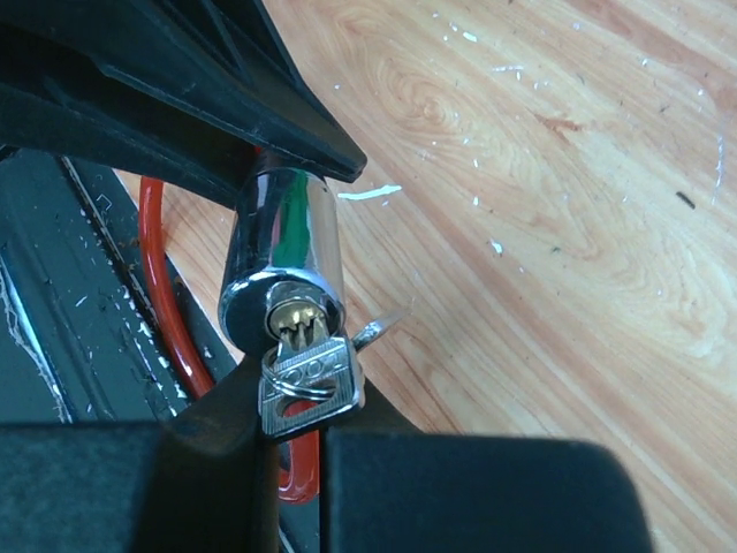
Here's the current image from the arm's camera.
1. In this image, which is closer: the key at <309, 385> or the spot at pixel <685, 35>?
The key at <309, 385> sits closer.
2. What's the depth to the spot at pixel <169, 107>?
Roughly 11.4 centimetres.
3. I'm wondering how far the spot at pixel <685, 35> is from the key at <309, 385>.
27.4 centimetres
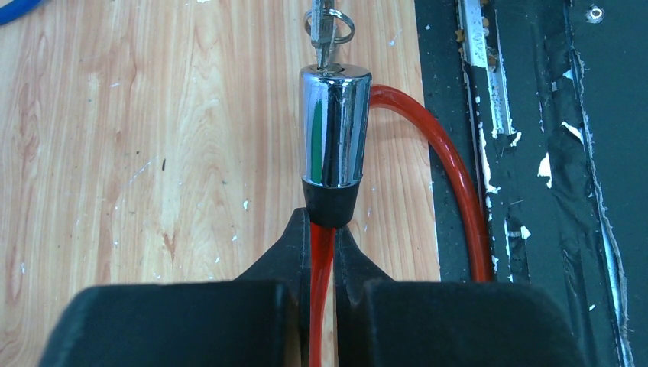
4. In this image, which is closer: the key at <321, 34> or the spot at pixel <618, 249>?
The key at <321, 34> sits closer.
5. What's the depth to the chrome barrel at <334, 126>?
Roughly 10.8 centimetres.
6. I'm wondering how far the spot at pixel <232, 152> is from the chrome barrel at <334, 126>.
17.1 centimetres
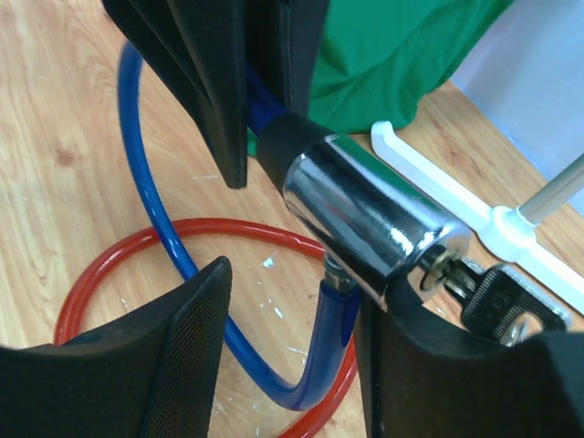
7. In this image, which is closer: the spot at pixel <269, 405> or the spot at pixel <176, 327>?
The spot at pixel <176, 327> sits closer.
8. What's the depth to the spot at pixel <51, 314>?
Roughly 23.5 centimetres.
9. I'm wondering how far the spot at pixel <493, 234> is from the key at <507, 306>.
36.9 centimetres
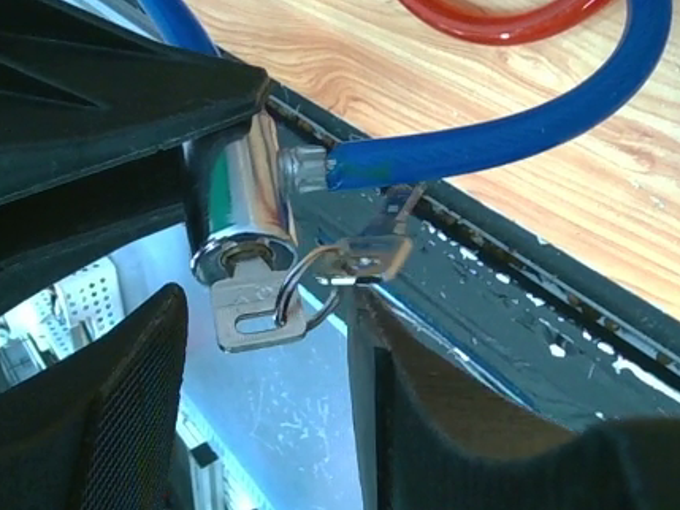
10. In this image, which is closer: the spot at pixel <376, 347> or the spot at pixel <232, 334>?
The spot at pixel <376, 347> sits closer.
11. What's the depth to the key at <243, 311>?
Roughly 14.3 centimetres.
12. I'm wondering how far the key at <243, 311> is from the lock barrel at <241, 208>.
2.2 centimetres
